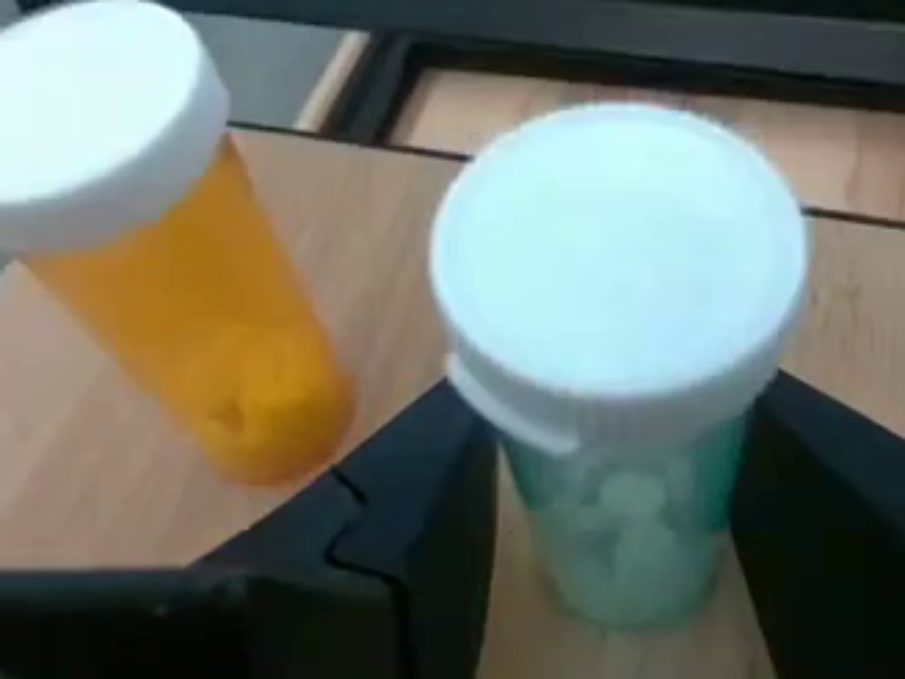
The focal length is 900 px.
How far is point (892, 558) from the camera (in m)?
0.064
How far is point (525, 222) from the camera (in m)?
0.061
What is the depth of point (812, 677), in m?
0.078
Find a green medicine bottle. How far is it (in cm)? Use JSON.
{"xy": [613, 332], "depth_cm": 5.7}
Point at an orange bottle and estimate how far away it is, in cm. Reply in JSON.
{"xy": [142, 233], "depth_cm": 7.6}
